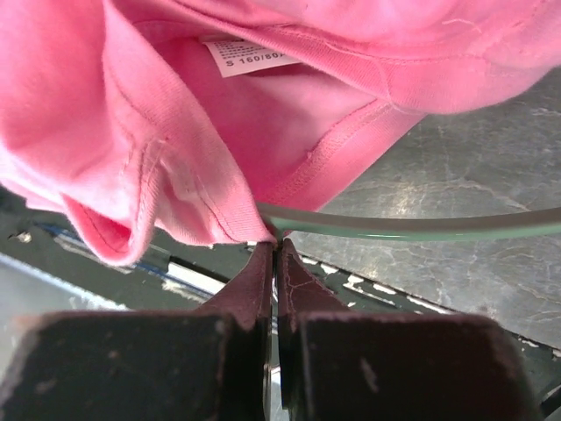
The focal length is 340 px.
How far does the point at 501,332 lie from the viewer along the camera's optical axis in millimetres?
33

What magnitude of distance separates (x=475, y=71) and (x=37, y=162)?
0.144 meters

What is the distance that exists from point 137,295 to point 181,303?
41mm

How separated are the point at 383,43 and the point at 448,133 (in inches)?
2.24

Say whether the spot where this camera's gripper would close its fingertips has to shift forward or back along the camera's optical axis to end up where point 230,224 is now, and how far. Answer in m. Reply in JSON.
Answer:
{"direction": "back", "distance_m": 0.021}

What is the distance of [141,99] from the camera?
0.351 feet

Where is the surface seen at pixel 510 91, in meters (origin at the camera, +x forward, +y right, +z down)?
(0.121, 0.082, -0.043)

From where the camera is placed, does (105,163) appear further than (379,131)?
No

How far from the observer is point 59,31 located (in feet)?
0.346

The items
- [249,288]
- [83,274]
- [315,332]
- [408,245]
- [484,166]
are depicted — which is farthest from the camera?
[83,274]

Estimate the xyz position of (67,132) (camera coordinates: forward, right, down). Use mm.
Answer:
(109, -68, -25)

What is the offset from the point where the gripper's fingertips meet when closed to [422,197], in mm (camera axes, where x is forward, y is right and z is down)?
(21, 72, -24)

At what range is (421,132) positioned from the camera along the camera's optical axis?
0.512 feet

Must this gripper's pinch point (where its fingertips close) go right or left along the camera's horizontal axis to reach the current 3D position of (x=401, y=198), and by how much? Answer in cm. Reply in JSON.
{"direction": "right", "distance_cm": 6.3}

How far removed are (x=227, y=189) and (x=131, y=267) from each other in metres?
0.175

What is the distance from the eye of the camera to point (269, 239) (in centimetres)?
13.4

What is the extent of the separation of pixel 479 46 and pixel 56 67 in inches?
5.40

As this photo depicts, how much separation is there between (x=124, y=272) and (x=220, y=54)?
19.1 cm

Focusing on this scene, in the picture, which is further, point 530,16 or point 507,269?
point 507,269

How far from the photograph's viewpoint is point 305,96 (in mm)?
146

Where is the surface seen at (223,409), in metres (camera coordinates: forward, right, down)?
(0.036, -0.006, 0.021)

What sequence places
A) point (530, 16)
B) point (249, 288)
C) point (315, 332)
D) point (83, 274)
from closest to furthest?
point (315, 332) → point (249, 288) → point (530, 16) → point (83, 274)

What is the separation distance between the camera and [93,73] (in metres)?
0.111

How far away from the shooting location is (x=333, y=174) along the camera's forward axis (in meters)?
0.146

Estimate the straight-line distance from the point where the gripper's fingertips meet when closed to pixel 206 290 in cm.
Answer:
11.7

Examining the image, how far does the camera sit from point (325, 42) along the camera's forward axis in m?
0.123

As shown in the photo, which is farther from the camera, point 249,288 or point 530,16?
point 530,16
